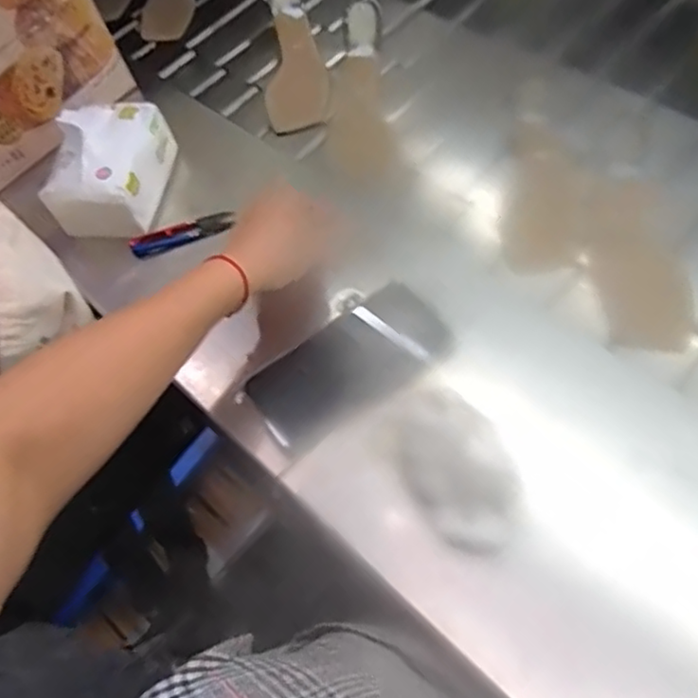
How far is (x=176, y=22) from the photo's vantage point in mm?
906

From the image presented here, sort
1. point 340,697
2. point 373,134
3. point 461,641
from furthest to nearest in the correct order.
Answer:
point 373,134
point 461,641
point 340,697

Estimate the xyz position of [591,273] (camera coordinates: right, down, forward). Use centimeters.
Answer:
(22.1, -6.9, 58.7)

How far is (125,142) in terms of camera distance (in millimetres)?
610

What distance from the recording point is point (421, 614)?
0.433 m

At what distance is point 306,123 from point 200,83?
7.15 inches

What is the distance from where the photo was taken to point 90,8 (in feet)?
2.259

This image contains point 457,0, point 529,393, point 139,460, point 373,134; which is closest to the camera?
point 529,393

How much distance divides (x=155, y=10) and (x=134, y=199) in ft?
1.578

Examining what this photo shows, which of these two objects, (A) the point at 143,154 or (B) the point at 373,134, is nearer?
(A) the point at 143,154

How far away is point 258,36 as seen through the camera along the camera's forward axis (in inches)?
34.18

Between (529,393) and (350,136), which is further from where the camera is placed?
(350,136)

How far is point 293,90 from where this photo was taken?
789 mm

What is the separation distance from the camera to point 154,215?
645 millimetres

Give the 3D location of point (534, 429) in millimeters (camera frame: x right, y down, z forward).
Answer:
(139, 60, 480)

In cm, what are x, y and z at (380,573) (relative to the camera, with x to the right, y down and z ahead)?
(2.2, 15.9, 45.2)

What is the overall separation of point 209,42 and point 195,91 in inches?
4.28

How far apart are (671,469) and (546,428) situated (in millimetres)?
90

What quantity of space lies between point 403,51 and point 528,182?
27.6cm

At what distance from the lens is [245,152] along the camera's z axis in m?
0.736

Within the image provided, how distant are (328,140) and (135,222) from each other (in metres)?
0.249

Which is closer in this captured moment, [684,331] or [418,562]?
[418,562]

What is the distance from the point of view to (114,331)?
0.413 m
